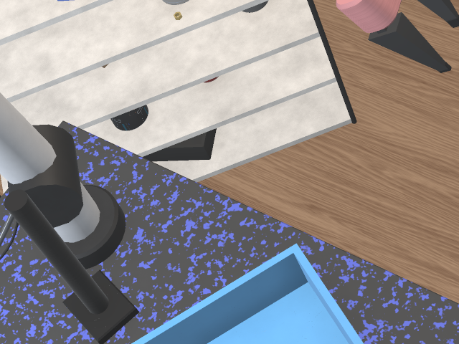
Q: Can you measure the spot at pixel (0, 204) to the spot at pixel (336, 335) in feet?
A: ~1.8 feet
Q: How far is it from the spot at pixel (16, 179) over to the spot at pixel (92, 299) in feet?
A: ~0.6 feet
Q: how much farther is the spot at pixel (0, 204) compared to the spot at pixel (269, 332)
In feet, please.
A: ~0.8 feet
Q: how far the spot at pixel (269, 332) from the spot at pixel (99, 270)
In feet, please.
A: ~0.8 feet
